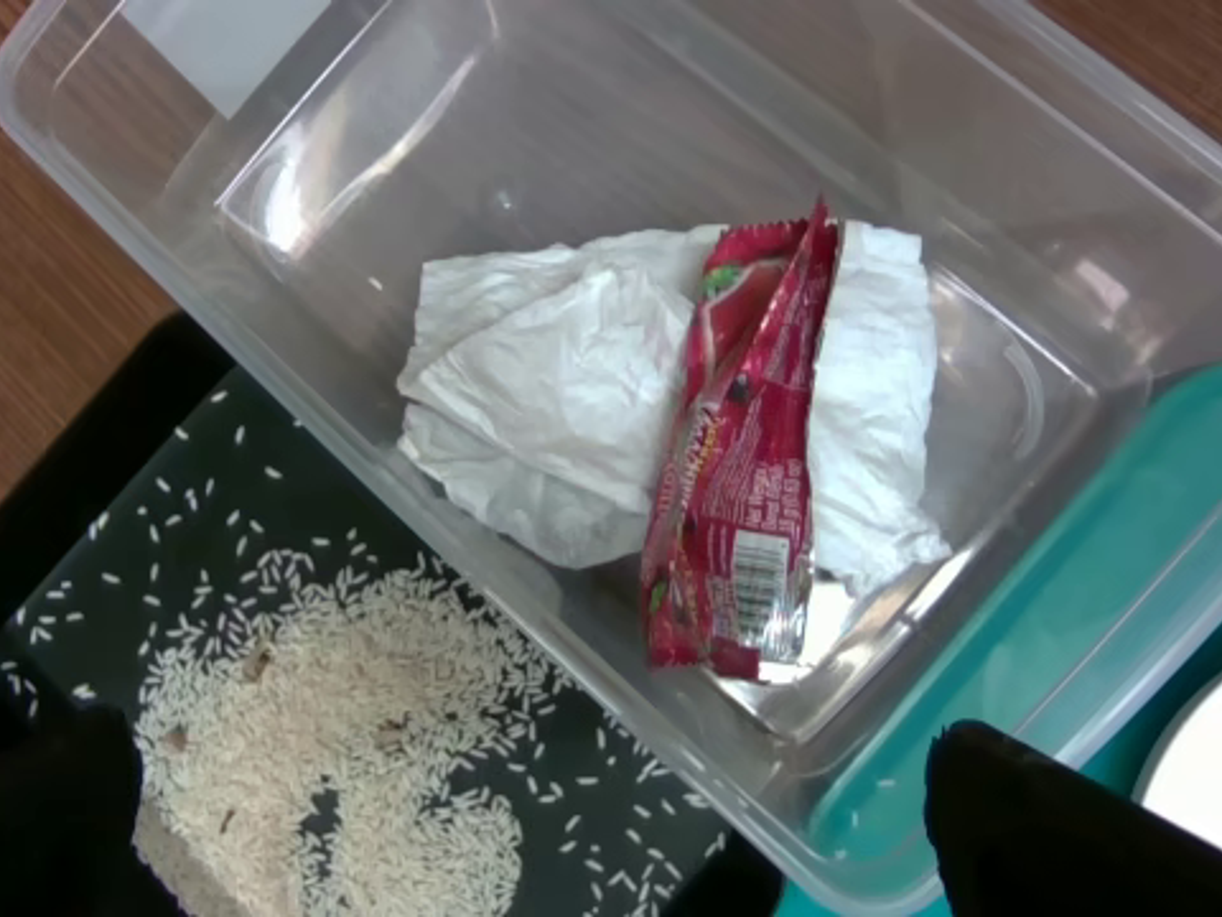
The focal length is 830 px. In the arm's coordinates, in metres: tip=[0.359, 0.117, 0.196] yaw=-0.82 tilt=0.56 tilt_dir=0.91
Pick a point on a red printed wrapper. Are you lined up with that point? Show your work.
Red printed wrapper: at (729, 526)
Going straight down, the gripper lands at: (574, 647)
Gap right in the image ≈ 0.042 m
Gap up in the image ≈ 0.029 m
Image right, in the arm's axes = (cos(yaw), sin(yaw)) = (cos(-0.82), sin(-0.82)) = (0.682, -0.731)
Image up, in the arm's axes = (-sin(yaw), cos(yaw)) = (0.731, 0.682)
Move = gap right · image right + gap up · image up = 0.042 · (0.682, -0.731) + 0.029 · (0.731, 0.682) = (0.050, -0.011) m
Goal = tip + move = (0.359, 0.117) + (0.050, -0.011) = (0.409, 0.106) m
Length of the move = √(0.050² + (-0.011)²) = 0.051 m
Lined up (within 0.02 m)? 0.051 ≥ 0.02, so no
